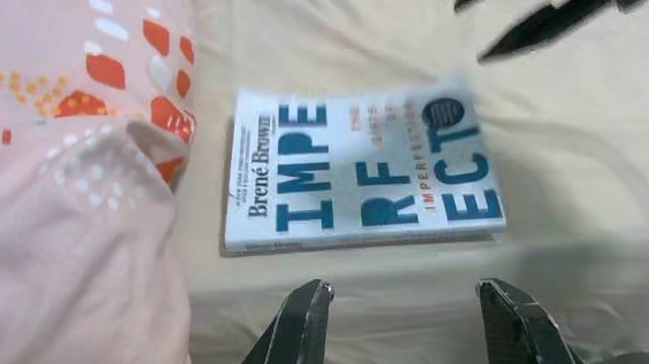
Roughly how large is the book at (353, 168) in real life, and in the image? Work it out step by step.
True span: about 19.0 cm
Endpoints: (230, 171), (491, 165)
Span in the image = sqrt((491 - 230)^2 + (171 - 165)^2) = 261 px
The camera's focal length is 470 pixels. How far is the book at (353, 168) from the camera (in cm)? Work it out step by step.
Depth = focal length * true span / span in the image = 470 * 19.0 / 261 = 34.2 cm
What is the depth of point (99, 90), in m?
0.285
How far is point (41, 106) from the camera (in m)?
0.257
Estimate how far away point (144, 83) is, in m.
0.315
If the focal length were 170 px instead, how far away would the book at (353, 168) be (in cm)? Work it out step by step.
Depth = focal length * true span / span in the image = 170 * 19.0 / 261 = 12.4 cm
